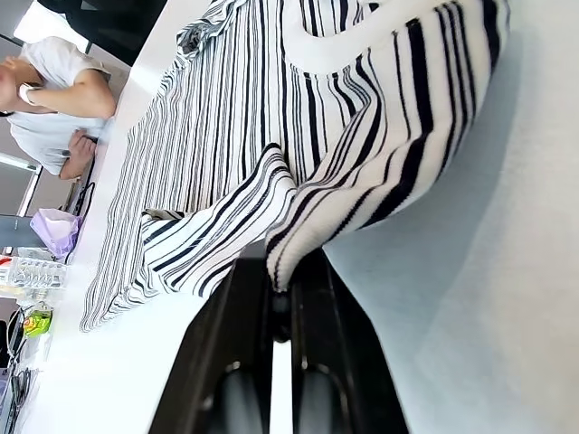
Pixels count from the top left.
Guess how far pixel (x=31, y=417) is from the lens. Answer in millimetres. Number only.
=> 522
Pick the farther one: pixel (x=521, y=231) or pixel (x=41, y=89).
=> pixel (x=41, y=89)
Give the 3D distance separating pixel (x=521, y=231) and pixel (x=255, y=231). Answer in millimetres. Number only.
=> 101
What is the distance between the camera and pixel (x=412, y=335) in millimetres? Number only.
=> 89
